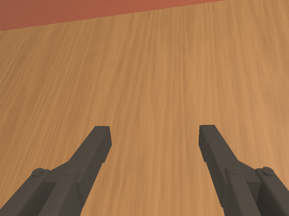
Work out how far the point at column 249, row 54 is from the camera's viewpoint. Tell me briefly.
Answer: It's roughly 15.5 centimetres from the lens.
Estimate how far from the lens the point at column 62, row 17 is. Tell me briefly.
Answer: 141.3 centimetres.
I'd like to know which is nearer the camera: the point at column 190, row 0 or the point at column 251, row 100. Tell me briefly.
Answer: The point at column 251, row 100 is closer to the camera.
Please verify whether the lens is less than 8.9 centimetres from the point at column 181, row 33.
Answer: no
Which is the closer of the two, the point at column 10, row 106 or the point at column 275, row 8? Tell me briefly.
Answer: The point at column 275, row 8 is the nearer one.
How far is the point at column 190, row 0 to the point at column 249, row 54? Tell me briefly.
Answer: It comes to 117.2 centimetres.
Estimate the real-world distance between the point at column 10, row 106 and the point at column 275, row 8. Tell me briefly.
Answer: Roughly 30.2 centimetres.
